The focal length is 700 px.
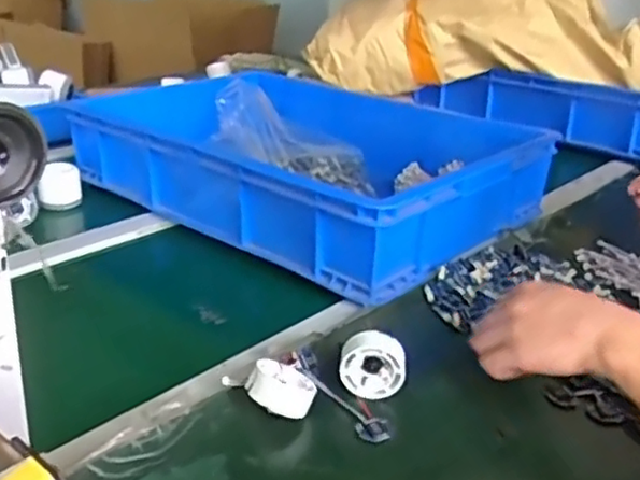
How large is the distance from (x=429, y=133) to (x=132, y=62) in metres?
1.774

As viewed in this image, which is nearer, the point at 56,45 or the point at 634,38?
the point at 634,38

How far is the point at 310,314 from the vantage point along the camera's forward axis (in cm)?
74.5

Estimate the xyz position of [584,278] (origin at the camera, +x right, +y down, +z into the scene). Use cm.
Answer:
(31.4, 4.5, 85.1)

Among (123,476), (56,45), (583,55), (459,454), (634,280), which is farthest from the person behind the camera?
(56,45)

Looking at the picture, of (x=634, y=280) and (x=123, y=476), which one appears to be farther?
(x=634, y=280)

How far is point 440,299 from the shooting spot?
761 millimetres

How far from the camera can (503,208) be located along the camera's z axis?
89.5 centimetres

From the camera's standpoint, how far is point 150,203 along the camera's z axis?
95.8 cm

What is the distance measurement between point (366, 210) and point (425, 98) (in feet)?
2.909

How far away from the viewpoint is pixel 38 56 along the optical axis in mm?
2534

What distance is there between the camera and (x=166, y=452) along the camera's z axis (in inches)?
20.54

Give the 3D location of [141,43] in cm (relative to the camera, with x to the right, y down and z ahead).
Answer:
(-64.9, -71.4, 251.9)

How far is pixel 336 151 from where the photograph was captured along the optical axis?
1.032m

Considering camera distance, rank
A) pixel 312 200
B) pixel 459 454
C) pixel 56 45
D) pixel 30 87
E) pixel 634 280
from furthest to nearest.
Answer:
pixel 56 45 → pixel 30 87 → pixel 634 280 → pixel 312 200 → pixel 459 454

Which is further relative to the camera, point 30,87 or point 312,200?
point 30,87

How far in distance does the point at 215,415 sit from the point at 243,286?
274 millimetres

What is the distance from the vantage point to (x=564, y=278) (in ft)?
2.695

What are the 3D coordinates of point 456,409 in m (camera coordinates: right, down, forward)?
(0.118, 0.147, 0.615)

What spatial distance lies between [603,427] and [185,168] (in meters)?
0.557

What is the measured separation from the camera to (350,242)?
0.735 meters

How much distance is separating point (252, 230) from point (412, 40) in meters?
0.688

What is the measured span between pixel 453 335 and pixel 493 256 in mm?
172
